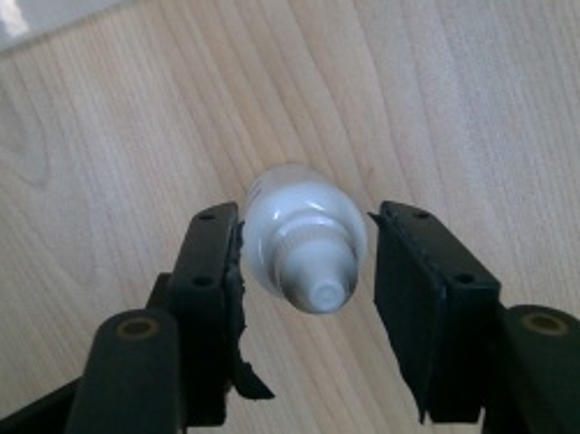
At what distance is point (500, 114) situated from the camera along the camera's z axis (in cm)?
16.9

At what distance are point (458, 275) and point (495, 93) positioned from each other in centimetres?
11.2

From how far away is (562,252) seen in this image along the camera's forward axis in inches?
7.16

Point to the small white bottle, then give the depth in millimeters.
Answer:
(303, 238), 96 millimeters

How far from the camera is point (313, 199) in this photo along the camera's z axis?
108 millimetres

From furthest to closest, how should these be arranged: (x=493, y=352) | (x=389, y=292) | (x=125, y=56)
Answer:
(x=125, y=56), (x=389, y=292), (x=493, y=352)

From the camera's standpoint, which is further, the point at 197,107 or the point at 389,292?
the point at 197,107

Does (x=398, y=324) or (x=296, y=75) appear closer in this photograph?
(x=398, y=324)

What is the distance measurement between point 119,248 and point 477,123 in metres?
0.127

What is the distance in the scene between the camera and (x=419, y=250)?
85 mm

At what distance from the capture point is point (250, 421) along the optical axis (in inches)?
7.35

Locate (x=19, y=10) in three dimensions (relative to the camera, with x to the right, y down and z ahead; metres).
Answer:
(-0.082, -0.063, 0.147)

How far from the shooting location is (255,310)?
17.7cm

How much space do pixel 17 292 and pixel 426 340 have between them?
0.145m

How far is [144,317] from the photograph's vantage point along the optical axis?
70mm

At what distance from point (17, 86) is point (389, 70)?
11.8 cm

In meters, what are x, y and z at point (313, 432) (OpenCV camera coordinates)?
(0.008, 0.081, 0.190)

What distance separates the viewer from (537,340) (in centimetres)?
6.6
